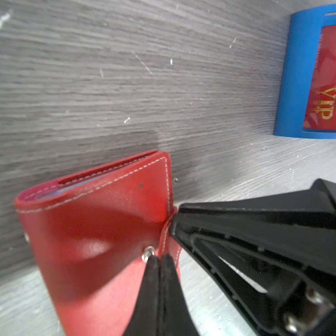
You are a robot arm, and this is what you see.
[request] In the wrist camera's image, what's the vertical gap between the blue stand seen at (296, 73) and the gripper's pointing direction? Reply in plain English.
[reply] The up/down offset of the blue stand seen at (296, 73) from the tool axis, in the gripper's frame, is 7.9 centimeters up.
[request] Tell me how much farther the gripper must advance to line up with the blue stand seen at (296, 73). Reply in plain English.
[reply] Only counting the approach direction, the blue stand seen at (296, 73) is forward of the fingertip plane by 12.7 centimeters.
[request] What lateral and vertical jog brings the TCP onto the line toward the red card seen at (331, 87)? Reply in plain English.
[reply] Pointing the fingers straight at the red card seen at (331, 87) calls for a shift of 15.9 centimeters to the right and 6.9 centimeters up.
[request] Work out how far left or right the blue stand seen at (296, 73) is from the claw. Reply in plain English.
[reply] The off-center distance of the blue stand seen at (296, 73) from the gripper centerline is 13.2 centimeters to the right.
[request] distance camera the red card seen at (331, 87)
Reply in plain English.
[reply] In this image, the depth of the red card seen at (331, 87) is roughly 16.7 centimeters.
